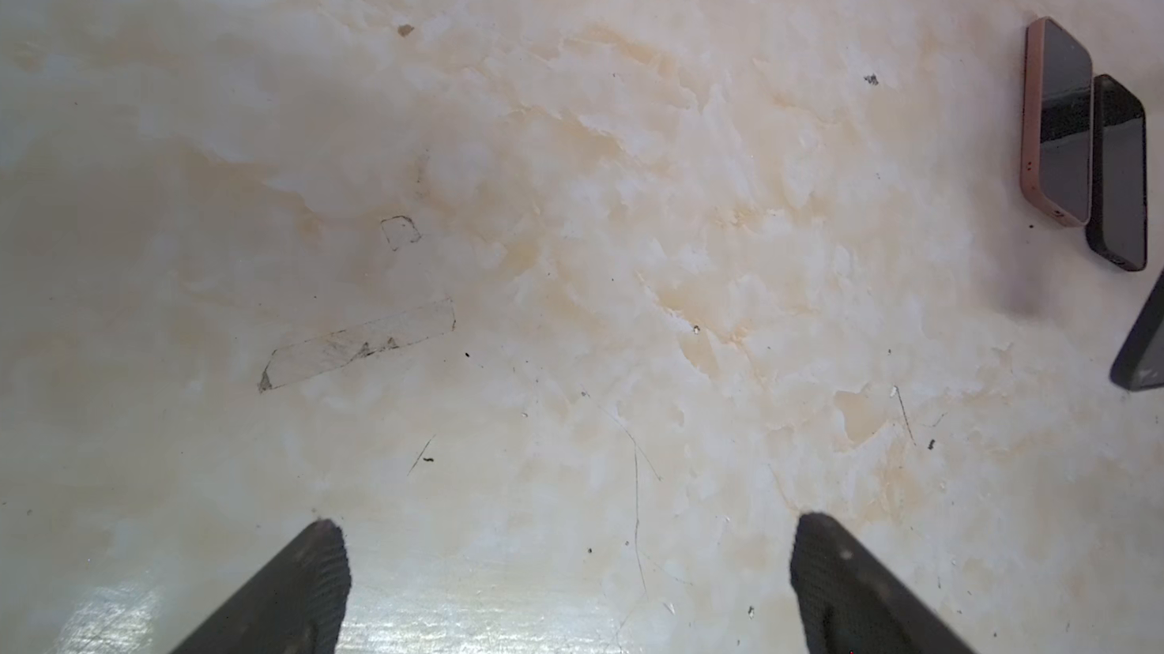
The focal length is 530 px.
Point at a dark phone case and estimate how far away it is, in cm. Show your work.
Location: (1108, 85)
Edge pixels: (1116, 81), (1116, 264)
Size in the image = 264 - 81 = 183 px
Actual size ~ 15.1 cm
Distance = focal length * actual size / size in the image = 530 * 15.1 / 183 = 43.7 cm
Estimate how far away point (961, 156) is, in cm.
36.3
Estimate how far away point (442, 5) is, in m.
0.222
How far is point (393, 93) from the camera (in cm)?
20.9
